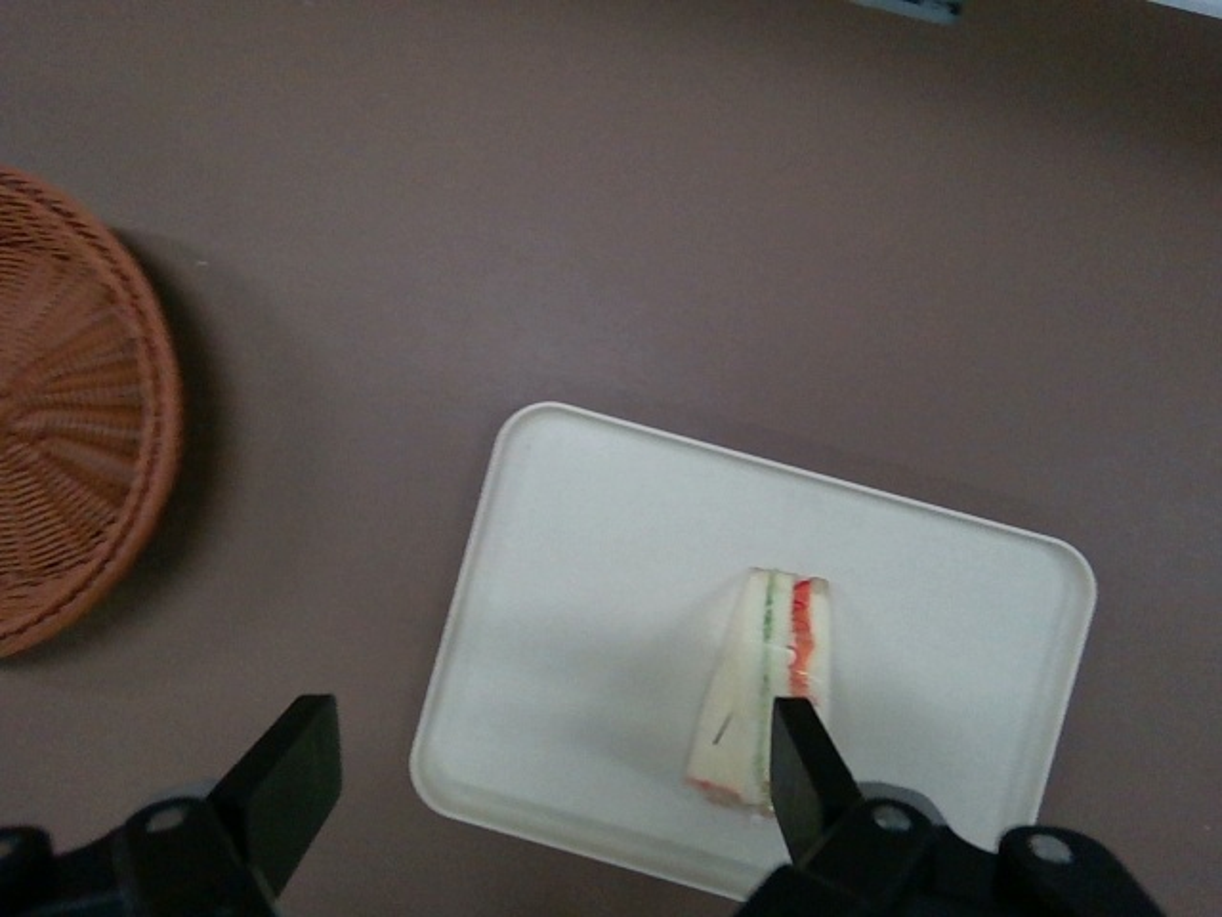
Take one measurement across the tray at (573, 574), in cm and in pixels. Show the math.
Real size ≈ 38.3 cm
Edge pixels: (453, 598), (1050, 762)
Apparent size = √((1050 − 453)² + (762 − 598)²) = 619 px
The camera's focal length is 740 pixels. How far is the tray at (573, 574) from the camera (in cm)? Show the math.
Depth = focal length × real size / apparent size = 740 × 38.3 / 619 = 45.8 cm
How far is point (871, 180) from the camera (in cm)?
46.6
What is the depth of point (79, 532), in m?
0.457
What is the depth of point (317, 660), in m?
0.470
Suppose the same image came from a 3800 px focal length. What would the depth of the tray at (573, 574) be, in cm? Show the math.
Depth = focal length × real size / apparent size = 3800 × 38.3 / 619 = 235.1 cm
